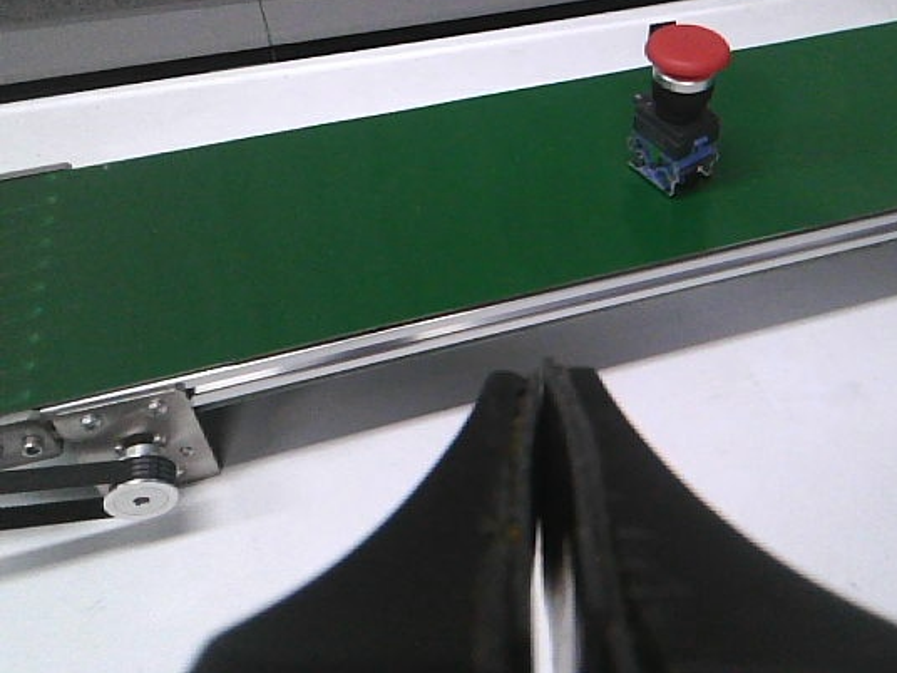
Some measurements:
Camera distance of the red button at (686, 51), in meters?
About 0.355 m.
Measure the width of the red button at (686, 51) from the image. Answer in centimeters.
I'd say 3.6 cm.
